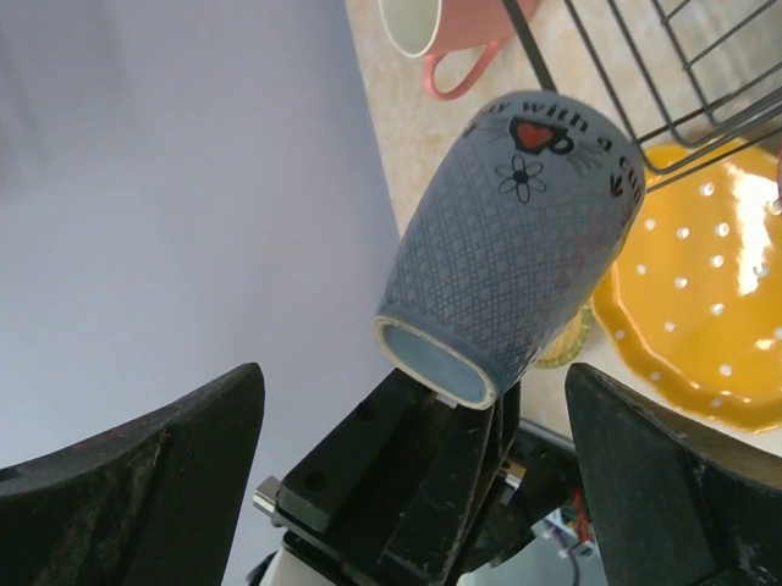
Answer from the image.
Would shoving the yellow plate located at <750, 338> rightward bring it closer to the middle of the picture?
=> No
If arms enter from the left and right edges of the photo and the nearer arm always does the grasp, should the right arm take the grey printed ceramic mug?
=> Yes
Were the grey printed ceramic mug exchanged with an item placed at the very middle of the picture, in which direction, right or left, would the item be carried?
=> Right
